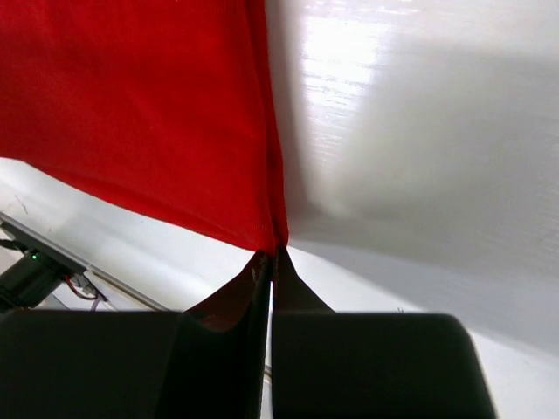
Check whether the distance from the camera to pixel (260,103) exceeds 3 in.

yes

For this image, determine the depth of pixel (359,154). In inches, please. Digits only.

4.2

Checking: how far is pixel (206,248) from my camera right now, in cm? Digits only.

20.5

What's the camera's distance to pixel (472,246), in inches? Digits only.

4.2

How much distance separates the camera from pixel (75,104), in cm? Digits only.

16.1

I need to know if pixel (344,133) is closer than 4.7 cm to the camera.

no

